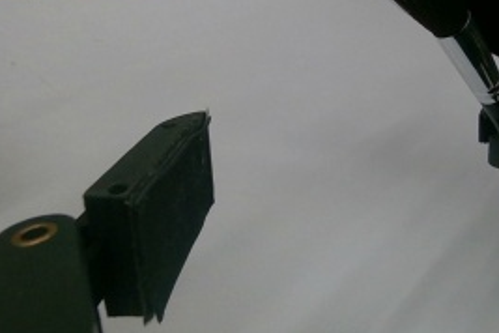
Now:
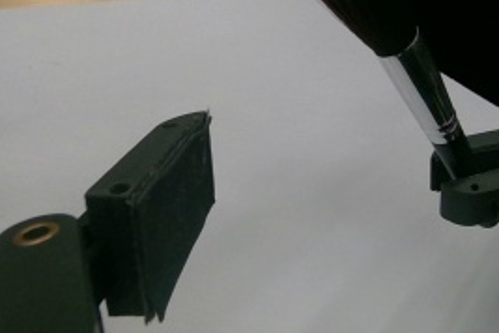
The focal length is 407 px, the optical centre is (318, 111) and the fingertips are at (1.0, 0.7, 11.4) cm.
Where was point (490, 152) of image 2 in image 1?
out of view
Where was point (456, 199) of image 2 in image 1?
out of view
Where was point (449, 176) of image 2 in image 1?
[496, 130]
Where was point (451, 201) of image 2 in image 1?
[498, 150]
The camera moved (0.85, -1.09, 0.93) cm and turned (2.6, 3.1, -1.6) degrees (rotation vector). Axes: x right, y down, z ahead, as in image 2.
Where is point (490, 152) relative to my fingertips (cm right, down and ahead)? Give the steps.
In image 1: out of view, so can't triangulate
Depth ≈ 16.7 cm
Right of the camera = (x - centre x) · depth / focal length = (490 - 318) · 16.7 / 407 = 7.1 cm
Down from the camera = (y - centre y) · depth / focal length = (152 - 111) · 16.7 / 407 = 1.7 cm
From the fingertips = (right, down, depth) - fingertips = (7.1, 1.7, 16.7) - (1.0, 0.7, 11.4) = (6.1, 1.0, 5.3) cm
Is that point where the fingertips would close? no
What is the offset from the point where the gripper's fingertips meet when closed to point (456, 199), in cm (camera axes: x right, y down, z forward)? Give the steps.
In image 1: out of view, so can't triangulate
Depth ≈ 15.3 cm
Right of the camera = (x - centre x) · depth / focal length = (456 - 318) · 15.3 / 407 = 5.2 cm
Down from the camera = (y - centre y) · depth / focal length = (199 - 111) · 15.3 / 407 = 3.3 cm
From the fingertips = (right, down, depth) - fingertips = (5.2, 3.3, 15.3) - (1.0, 0.7, 11.4) = (4.2, 2.6, 3.9) cm
Is that point where the fingertips would close? no
